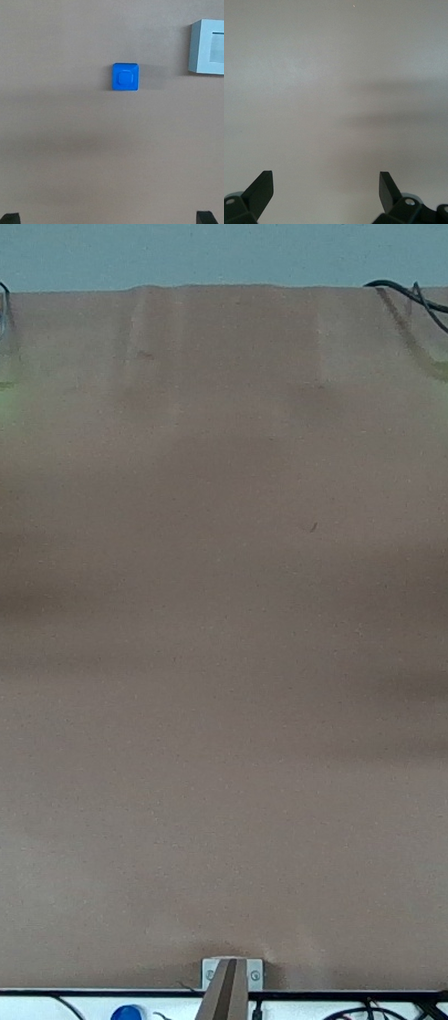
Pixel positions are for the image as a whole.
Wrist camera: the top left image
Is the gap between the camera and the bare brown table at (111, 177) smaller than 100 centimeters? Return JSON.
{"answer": true}
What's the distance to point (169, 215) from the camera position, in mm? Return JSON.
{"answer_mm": 641}
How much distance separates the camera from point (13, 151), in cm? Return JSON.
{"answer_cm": 63}
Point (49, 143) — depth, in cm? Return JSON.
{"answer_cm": 63}
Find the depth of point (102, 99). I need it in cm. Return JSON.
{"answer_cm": 60}
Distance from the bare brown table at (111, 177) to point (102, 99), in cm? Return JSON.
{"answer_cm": 17}
